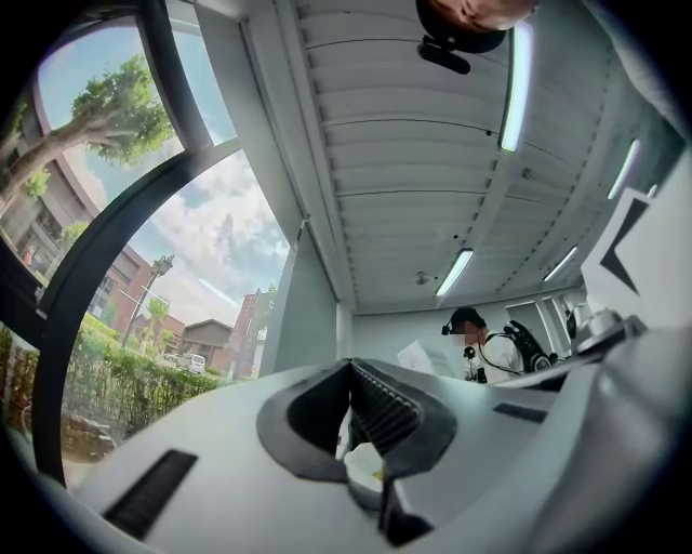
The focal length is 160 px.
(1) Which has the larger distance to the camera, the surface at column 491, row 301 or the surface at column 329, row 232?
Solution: the surface at column 491, row 301
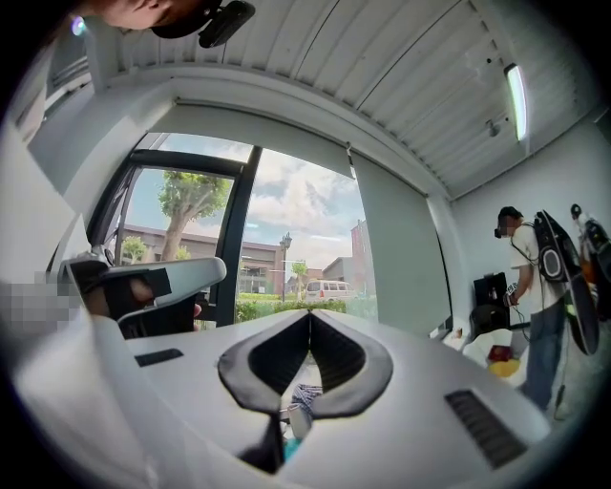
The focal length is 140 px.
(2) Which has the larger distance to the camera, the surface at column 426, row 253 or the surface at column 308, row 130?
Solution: the surface at column 426, row 253
